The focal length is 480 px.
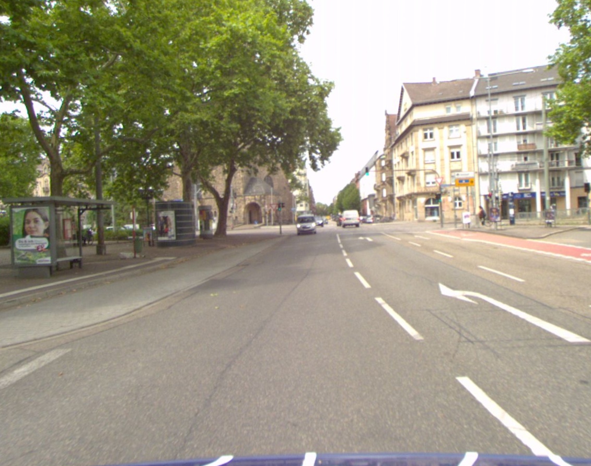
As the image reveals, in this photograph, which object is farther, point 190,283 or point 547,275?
point 190,283

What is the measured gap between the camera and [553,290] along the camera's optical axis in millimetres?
9404

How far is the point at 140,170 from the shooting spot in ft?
131

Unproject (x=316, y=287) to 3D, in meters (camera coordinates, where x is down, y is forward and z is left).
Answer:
(1.27, 11.22, -0.52)

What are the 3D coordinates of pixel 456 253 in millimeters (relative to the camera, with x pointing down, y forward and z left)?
(762, 17433, -5987)

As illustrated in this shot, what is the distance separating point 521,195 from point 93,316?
72899mm

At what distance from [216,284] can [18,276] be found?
26.2 feet

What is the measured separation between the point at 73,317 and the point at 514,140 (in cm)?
7003

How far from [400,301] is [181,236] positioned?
21247 mm

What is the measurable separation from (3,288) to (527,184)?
68453 mm

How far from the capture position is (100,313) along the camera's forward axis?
955 cm

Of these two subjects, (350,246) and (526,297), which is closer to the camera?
(526,297)

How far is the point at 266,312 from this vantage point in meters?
8.76

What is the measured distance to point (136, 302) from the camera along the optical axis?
10793 millimetres

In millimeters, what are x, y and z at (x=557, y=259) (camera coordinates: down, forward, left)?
(806, 14621, -8234)

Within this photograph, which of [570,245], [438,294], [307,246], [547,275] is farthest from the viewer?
[307,246]

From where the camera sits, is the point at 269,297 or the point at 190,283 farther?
the point at 190,283

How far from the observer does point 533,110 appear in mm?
65944

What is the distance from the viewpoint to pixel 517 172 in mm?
67491

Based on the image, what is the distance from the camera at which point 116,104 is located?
547 inches

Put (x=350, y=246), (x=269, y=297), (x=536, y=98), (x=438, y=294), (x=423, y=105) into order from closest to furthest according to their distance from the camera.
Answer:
1. (x=438, y=294)
2. (x=269, y=297)
3. (x=350, y=246)
4. (x=536, y=98)
5. (x=423, y=105)

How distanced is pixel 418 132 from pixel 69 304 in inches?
2732

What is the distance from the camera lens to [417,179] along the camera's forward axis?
7387cm
